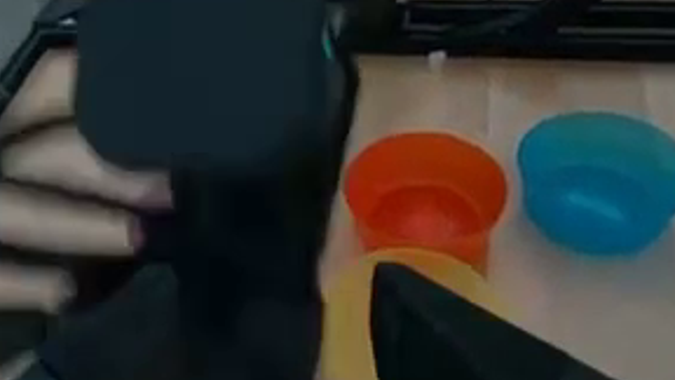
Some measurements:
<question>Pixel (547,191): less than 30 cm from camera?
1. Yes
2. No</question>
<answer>2</answer>
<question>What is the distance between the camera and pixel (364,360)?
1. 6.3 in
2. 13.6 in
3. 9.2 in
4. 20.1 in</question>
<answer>4</answer>
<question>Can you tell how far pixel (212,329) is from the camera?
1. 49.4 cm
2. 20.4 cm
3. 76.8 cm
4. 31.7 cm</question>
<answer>2</answer>
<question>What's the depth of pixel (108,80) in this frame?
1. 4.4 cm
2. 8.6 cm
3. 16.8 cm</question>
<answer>3</answer>
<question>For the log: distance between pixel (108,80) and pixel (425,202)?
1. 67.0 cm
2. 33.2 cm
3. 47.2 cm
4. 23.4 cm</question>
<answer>3</answer>
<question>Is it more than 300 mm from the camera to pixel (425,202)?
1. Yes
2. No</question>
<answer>1</answer>
